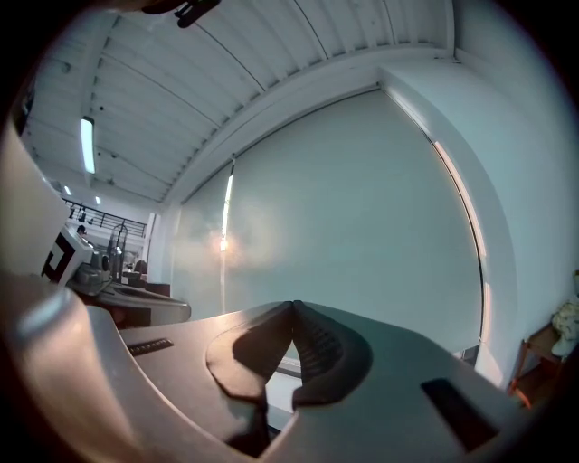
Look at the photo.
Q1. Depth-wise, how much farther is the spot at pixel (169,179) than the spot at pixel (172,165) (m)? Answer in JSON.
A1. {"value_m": 0.34}

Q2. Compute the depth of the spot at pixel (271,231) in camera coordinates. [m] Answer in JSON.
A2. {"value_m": 1.12}

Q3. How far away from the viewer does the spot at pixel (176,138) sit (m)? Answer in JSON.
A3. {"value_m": 1.62}

